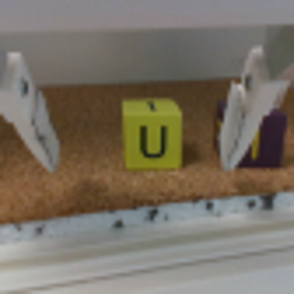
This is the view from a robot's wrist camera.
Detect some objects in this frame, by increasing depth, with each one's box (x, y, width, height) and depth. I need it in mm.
1. yellow letter cube: [122, 98, 60, 70], 208 mm
2. purple cube: [214, 102, 73, 66], 217 mm

